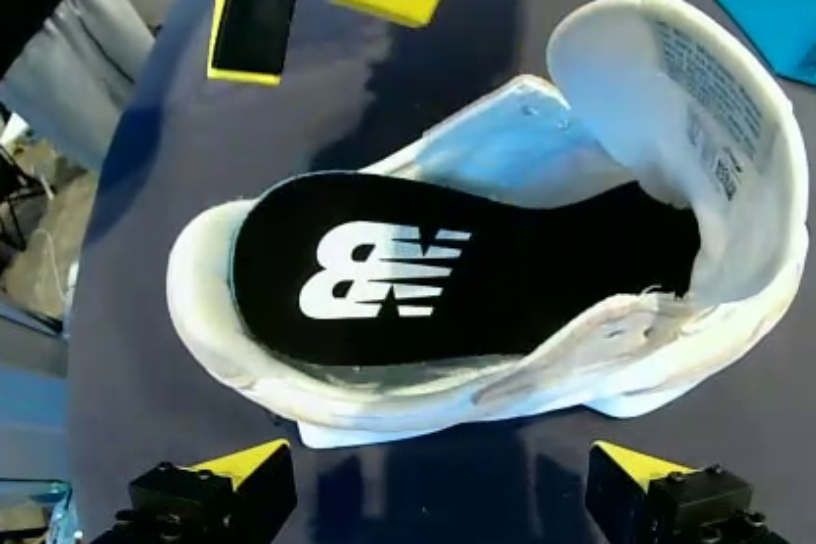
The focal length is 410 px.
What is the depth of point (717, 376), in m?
0.19
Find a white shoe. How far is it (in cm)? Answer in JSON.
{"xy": [660, 102], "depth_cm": 7.5}
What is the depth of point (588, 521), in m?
0.17
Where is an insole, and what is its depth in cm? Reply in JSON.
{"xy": [361, 269], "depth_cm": 12.0}
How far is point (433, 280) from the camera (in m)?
0.13
